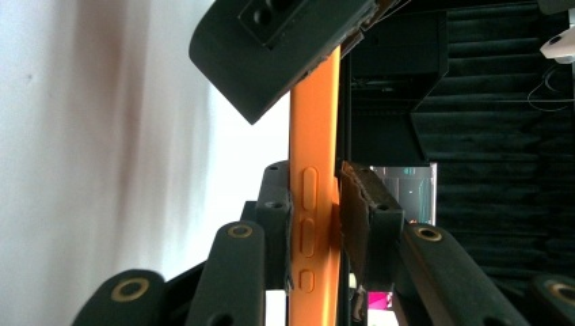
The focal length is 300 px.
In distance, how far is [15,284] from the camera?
0.085 metres

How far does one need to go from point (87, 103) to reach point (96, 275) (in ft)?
0.211

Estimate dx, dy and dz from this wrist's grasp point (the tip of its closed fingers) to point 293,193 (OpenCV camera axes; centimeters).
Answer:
(-0.7, 0.2, -2.5)

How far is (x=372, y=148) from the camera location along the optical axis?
1450 millimetres

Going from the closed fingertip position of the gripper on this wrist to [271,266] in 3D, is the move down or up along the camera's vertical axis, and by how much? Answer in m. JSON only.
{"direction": "down", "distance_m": 0.021}

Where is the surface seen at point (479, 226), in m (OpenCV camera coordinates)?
(1.064, 0.351, 1.624)

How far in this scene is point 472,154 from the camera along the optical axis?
1635mm

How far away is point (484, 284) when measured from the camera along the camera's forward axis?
5.3 centimetres

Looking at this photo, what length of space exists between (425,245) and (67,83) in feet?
0.392

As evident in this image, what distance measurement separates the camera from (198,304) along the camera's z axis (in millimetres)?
49

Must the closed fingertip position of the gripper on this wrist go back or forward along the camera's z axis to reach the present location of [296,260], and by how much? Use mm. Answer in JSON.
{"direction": "back", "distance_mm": 23}

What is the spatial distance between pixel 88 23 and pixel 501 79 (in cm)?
206.2

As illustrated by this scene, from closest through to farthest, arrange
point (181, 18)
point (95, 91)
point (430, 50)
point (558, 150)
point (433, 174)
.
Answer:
point (95, 91) < point (181, 18) < point (430, 50) < point (433, 174) < point (558, 150)

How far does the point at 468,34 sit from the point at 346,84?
1.149 m

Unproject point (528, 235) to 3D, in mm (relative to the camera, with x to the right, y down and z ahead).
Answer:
(1306, 394, 1587)

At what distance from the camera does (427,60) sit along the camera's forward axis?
120.7cm

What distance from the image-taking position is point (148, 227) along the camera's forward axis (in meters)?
0.140

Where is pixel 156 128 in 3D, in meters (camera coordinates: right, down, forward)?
(-0.065, -0.017, 0.145)

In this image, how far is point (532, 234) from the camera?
5.195 ft

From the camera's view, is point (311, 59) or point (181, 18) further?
point (181, 18)

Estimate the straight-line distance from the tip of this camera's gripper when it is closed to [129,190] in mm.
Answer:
80

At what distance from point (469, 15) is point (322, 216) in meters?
2.159

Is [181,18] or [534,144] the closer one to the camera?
[181,18]

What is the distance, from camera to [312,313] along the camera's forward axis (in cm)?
9.2

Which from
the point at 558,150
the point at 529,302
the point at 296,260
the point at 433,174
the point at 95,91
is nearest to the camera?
the point at 529,302

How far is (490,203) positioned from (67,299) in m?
1.940

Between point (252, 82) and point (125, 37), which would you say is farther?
point (125, 37)
